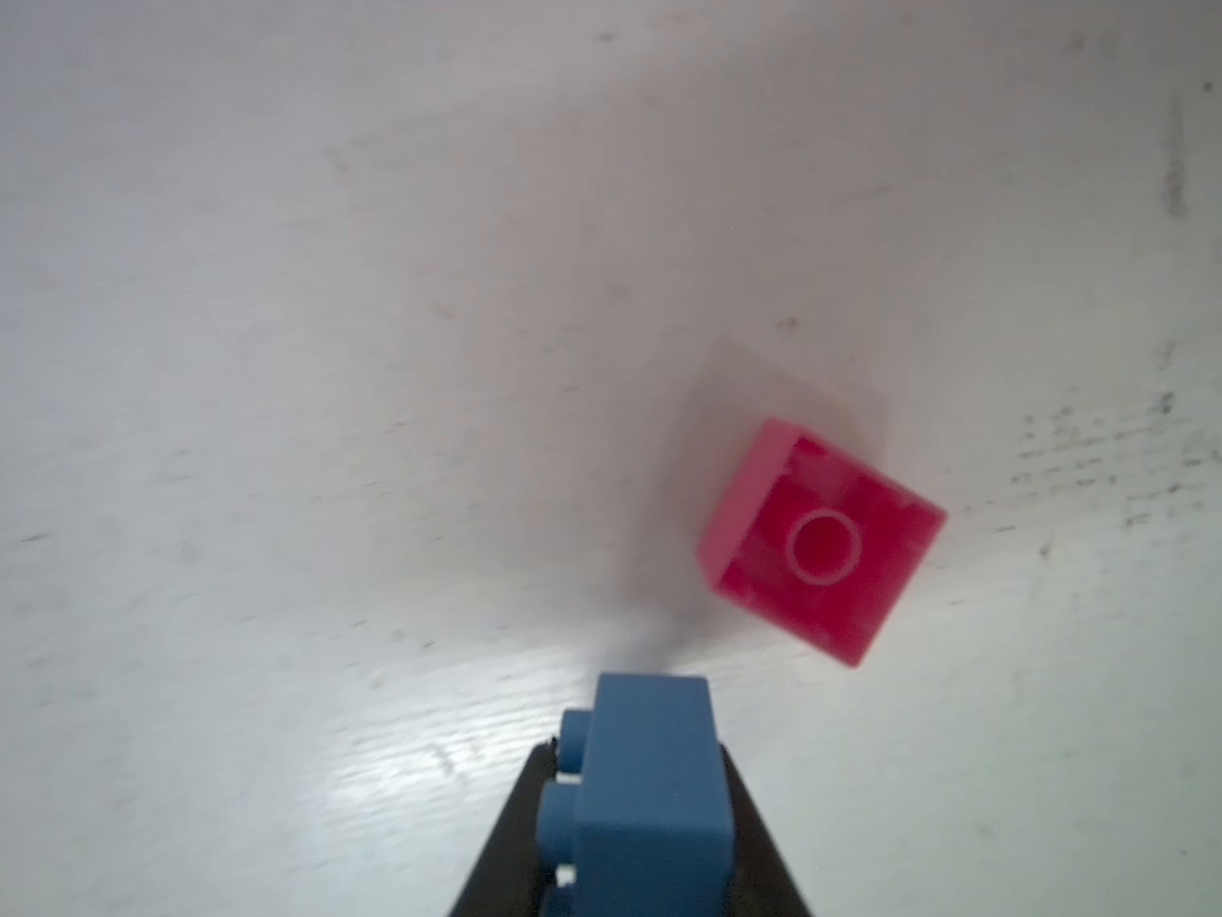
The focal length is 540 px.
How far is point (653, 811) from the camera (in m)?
0.067
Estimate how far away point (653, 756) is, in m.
0.076
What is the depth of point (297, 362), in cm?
11.2
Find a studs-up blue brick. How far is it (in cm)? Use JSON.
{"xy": [639, 824], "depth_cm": 6.6}
